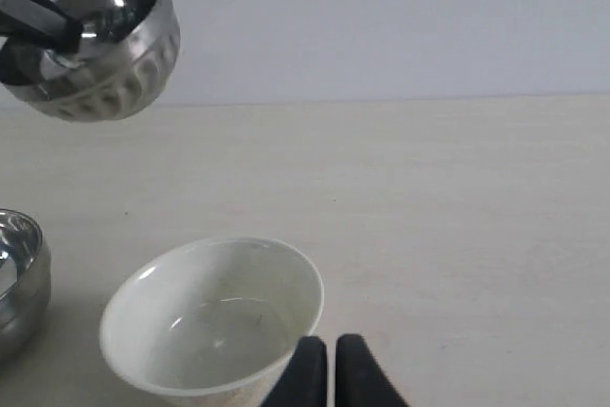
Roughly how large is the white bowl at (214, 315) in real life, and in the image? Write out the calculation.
Real size ~ 12.3 cm
Opposite edges: (127, 382), (299, 251)
Size in the image = sqrt((299 - 127)**2 + (382 - 251)**2) = 216 px
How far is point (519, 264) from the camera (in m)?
0.407
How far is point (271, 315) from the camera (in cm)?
35.8
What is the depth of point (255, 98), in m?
0.701
